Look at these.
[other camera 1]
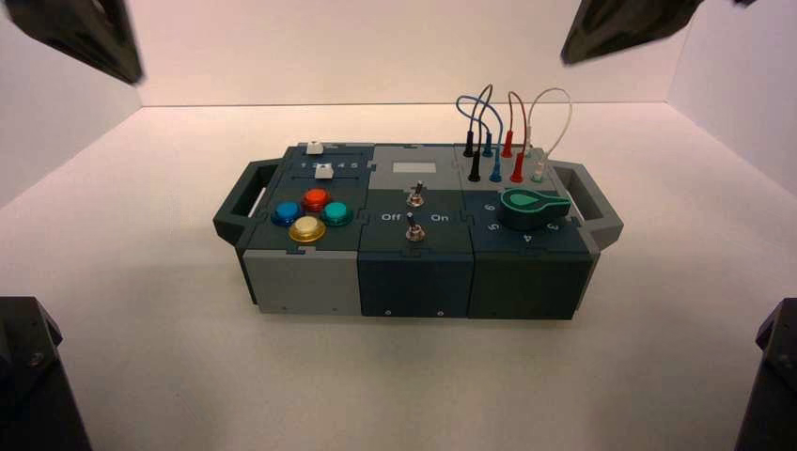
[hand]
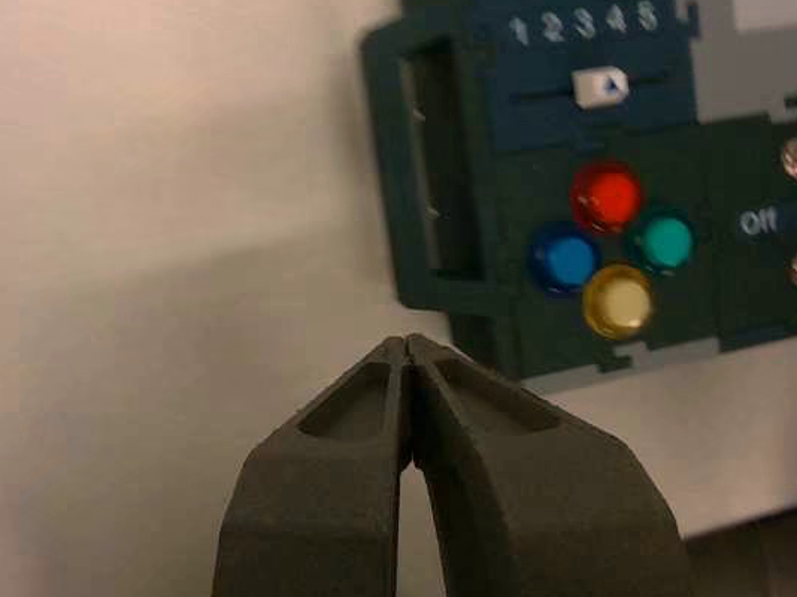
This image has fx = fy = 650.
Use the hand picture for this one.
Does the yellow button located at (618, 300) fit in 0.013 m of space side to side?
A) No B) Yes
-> A)
